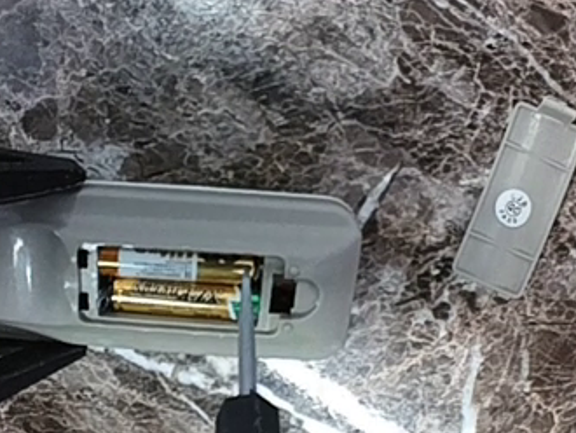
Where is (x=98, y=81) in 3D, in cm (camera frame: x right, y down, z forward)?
(-6.6, -4.8, 19.8)

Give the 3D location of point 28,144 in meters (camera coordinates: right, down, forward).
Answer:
(-0.095, -0.028, 0.206)

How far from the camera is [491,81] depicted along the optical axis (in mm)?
172

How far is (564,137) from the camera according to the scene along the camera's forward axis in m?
0.166

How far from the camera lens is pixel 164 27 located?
192mm

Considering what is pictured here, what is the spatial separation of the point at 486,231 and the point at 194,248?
86 mm

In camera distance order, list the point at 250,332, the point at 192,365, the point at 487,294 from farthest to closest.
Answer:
1. the point at 192,365
2. the point at 487,294
3. the point at 250,332

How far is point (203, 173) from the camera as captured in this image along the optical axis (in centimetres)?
19.3

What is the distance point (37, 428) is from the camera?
21.6 cm

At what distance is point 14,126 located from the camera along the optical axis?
207mm

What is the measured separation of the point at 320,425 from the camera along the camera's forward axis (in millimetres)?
191

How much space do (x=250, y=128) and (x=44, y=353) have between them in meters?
0.094

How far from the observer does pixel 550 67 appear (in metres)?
0.168

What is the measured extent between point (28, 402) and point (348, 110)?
165 mm

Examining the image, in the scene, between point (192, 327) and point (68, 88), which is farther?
point (68, 88)

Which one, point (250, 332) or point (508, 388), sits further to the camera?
point (508, 388)

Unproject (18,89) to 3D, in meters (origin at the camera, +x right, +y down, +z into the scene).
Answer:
(-0.100, -0.048, 0.205)

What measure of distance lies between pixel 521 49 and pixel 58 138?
0.521 ft

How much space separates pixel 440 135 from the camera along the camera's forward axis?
177 millimetres

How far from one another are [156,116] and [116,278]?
0.201 feet

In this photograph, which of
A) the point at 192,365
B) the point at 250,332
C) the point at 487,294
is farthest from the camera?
the point at 192,365

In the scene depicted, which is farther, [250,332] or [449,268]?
[449,268]
